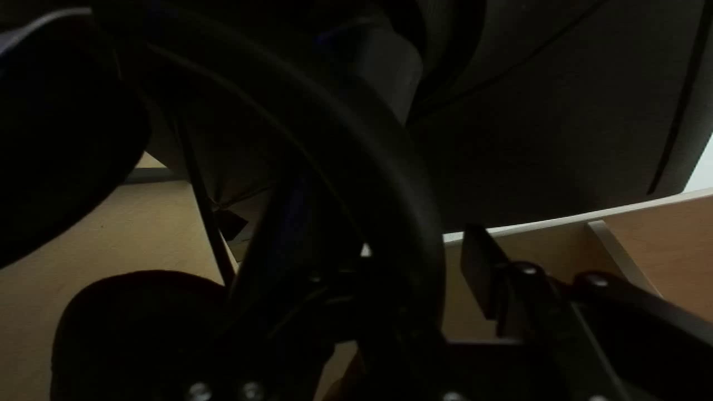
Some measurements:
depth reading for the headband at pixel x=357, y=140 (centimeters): 11.6
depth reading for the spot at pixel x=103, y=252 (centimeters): 45.4
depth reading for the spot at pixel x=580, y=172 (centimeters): 33.7
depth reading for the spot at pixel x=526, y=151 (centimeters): 30.5
